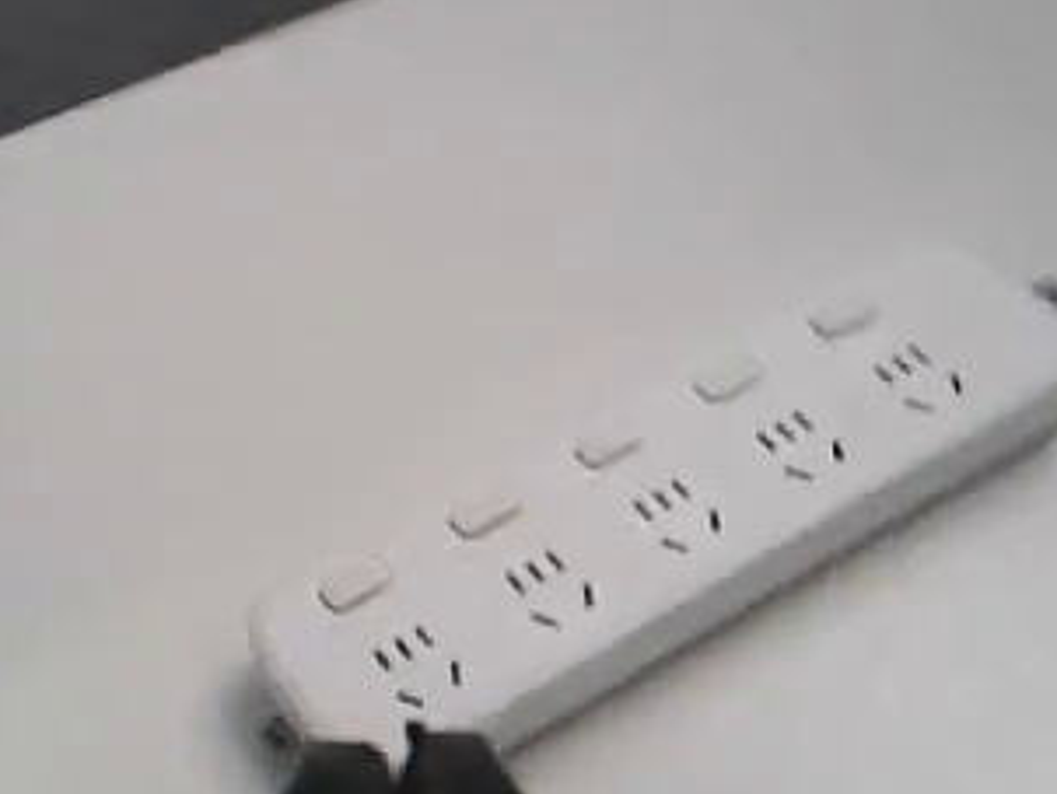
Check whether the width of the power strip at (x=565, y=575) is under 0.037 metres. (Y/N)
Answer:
N
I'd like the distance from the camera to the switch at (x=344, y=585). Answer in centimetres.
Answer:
44.7 centimetres
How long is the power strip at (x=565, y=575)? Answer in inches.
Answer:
9.4 inches
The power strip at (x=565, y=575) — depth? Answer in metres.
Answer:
0.442 metres
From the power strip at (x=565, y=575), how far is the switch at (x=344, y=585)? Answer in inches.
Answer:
2.2 inches
